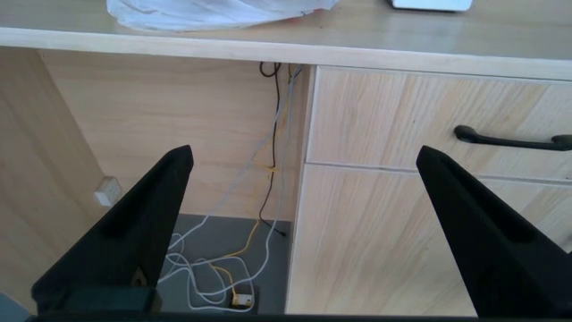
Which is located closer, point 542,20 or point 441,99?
point 441,99

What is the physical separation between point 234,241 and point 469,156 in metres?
1.080

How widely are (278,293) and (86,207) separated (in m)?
0.796

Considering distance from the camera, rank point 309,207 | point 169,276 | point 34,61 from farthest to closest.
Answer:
point 169,276, point 34,61, point 309,207

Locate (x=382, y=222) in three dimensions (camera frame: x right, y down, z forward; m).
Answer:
(0.123, 0.071, 0.379)

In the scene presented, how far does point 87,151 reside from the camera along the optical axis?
1.093 m

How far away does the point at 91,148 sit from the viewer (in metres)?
1.116

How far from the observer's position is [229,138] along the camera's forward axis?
1.026 meters

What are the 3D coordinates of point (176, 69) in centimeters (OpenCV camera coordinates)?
(-32.4, -28.9, 87.3)

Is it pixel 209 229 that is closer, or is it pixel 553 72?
pixel 553 72

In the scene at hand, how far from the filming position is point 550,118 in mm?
248

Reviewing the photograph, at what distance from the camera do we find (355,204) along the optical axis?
14.02 inches

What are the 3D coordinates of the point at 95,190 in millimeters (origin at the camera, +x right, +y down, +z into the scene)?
(-744, 90, 1149)

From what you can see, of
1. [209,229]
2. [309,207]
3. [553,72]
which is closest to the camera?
[553,72]

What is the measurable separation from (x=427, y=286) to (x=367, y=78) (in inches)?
17.14

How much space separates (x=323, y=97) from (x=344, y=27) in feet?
0.215

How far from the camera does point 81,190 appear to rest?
42.71 inches

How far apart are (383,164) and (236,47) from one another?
18.1 centimetres

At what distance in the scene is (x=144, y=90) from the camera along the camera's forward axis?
3.049 feet

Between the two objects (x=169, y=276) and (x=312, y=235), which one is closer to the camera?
(x=312, y=235)

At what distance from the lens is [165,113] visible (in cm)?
98.1

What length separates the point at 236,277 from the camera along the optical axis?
3.752ft

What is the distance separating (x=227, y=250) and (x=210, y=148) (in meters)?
0.435
